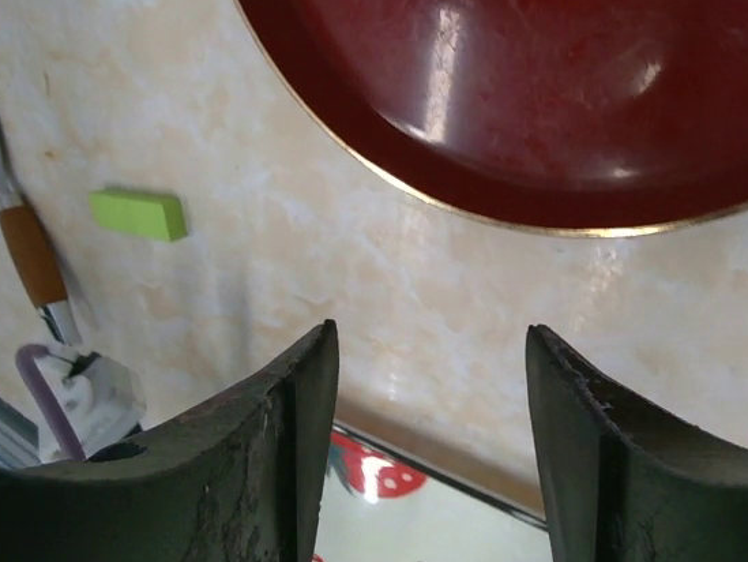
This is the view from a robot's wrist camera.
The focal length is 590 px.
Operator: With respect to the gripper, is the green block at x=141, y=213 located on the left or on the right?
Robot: Left.
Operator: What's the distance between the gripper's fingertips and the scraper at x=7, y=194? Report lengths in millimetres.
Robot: 445 millimetres.
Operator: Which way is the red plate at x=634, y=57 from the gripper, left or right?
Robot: Right.
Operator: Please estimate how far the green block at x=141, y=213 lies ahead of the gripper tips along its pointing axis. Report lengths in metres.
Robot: 0.170 metres.
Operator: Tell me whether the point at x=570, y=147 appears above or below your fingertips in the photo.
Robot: Above.
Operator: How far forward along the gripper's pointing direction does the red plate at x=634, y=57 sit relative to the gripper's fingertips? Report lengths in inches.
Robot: 4.1 inches.
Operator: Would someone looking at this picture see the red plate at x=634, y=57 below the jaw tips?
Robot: No.
